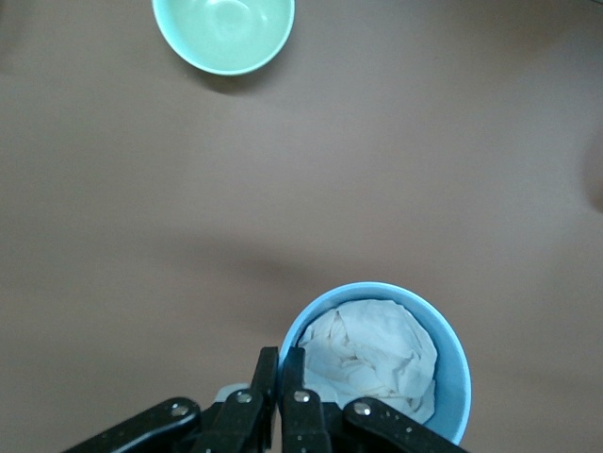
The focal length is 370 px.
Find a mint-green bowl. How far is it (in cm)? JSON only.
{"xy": [224, 37], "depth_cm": 39.2}
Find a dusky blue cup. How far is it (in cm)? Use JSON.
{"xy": [448, 422], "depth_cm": 15.7}
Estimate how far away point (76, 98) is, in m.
0.399
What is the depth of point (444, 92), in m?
0.438
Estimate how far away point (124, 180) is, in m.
0.416
